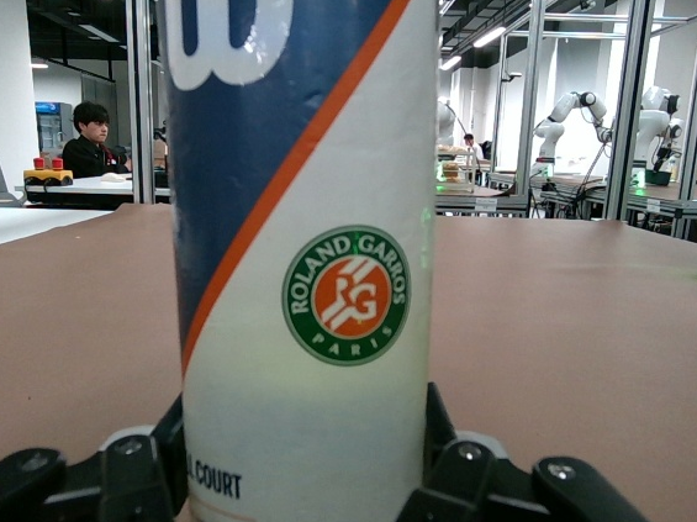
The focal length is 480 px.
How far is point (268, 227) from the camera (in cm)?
9.5
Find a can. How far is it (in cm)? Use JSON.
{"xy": [299, 41], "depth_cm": 8.8}
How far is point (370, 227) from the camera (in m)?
0.097
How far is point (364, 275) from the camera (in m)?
0.098
